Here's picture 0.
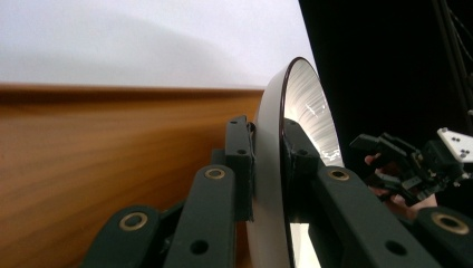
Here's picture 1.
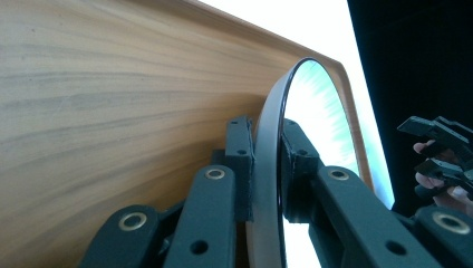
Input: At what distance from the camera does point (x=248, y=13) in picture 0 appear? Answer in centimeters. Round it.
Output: Roughly 31 cm from the viewpoint.
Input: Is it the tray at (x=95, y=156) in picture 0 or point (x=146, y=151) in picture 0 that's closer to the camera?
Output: The tray at (x=95, y=156) in picture 0 is in front.
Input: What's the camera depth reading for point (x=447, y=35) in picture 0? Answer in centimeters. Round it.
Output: Roughly 96 cm from the viewpoint.
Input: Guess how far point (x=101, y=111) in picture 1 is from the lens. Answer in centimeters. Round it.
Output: 8 cm or so.
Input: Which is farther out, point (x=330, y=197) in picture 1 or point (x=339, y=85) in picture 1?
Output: point (x=339, y=85) in picture 1
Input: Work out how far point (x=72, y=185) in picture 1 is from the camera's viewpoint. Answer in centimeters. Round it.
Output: I'd say 7 cm.
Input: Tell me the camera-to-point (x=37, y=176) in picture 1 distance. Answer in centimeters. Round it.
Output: It's 7 cm away.
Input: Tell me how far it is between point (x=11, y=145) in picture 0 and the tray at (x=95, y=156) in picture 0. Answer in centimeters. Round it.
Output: Close to 3 cm.
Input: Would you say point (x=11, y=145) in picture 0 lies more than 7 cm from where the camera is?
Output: Yes.
